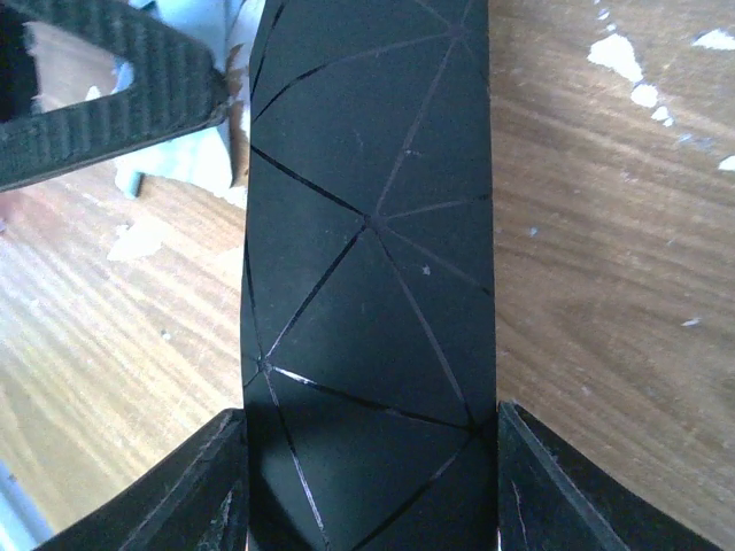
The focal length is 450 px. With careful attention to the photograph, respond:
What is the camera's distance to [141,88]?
3.48 inches

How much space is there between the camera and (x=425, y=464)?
81 mm

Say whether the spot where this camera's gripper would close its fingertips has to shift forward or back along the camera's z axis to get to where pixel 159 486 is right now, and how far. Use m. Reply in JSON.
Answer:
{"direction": "back", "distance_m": 0.034}

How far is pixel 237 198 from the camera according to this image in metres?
0.159

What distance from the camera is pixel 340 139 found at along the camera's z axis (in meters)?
0.088

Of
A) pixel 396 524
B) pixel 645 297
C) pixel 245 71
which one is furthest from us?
pixel 245 71

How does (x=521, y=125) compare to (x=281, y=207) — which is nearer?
(x=281, y=207)

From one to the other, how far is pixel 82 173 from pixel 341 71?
0.563ft

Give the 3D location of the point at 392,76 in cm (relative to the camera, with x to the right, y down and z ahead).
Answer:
(0.4, -3.9, 8.6)

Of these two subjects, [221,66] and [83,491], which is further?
[83,491]

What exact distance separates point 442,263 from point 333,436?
0.038m

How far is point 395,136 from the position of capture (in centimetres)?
8.6

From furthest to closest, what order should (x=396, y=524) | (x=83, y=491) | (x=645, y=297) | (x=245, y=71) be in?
(x=83, y=491), (x=245, y=71), (x=645, y=297), (x=396, y=524)

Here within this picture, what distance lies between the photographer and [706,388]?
0.314 feet

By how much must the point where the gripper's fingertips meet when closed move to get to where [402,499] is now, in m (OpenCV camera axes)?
(0.005, 0.007, -0.015)

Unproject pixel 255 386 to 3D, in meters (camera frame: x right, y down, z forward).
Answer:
(-0.023, 0.022, 0.090)

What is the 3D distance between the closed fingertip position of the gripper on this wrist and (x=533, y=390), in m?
0.044

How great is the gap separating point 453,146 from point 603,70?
0.164 feet

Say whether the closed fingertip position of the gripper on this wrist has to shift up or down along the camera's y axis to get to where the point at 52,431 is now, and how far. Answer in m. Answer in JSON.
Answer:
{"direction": "down", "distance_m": 0.042}

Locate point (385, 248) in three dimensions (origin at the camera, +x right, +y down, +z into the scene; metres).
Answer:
(0.003, -0.005, 0.085)

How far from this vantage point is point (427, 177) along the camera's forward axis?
0.085 m

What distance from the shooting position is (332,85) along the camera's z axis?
0.289 ft

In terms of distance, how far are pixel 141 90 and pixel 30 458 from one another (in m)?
0.226

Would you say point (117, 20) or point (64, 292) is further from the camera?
point (64, 292)

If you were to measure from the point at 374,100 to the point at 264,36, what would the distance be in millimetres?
31

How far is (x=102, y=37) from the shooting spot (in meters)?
0.083

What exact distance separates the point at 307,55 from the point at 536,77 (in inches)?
2.33
